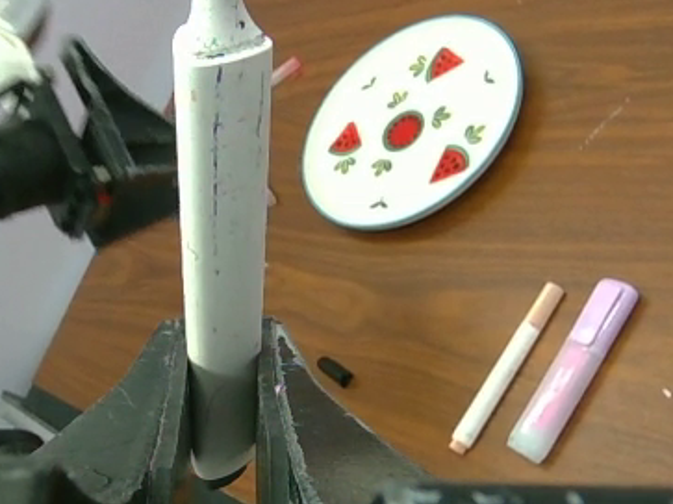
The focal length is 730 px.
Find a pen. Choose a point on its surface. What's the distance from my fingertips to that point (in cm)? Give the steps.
Where the fingertips would meet: pixel (224, 340), depth ≈ 14.9 cm
Pen: pixel (219, 132), depth ≈ 9.5 cm
Forward = object depth − fingertip depth = 9.5 − 14.9 = -5.4 cm
Right of the fingertips ≈ 0.0 cm
Down from the fingertips ≈ -3.4 cm
Straight-line distance = √(forward² + right² + down²) = √((-5.4)² + 0.0² + (-3.4)²) = 6.4 cm
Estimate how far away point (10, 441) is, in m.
0.59
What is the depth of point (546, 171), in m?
0.51
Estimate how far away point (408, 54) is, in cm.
64.9
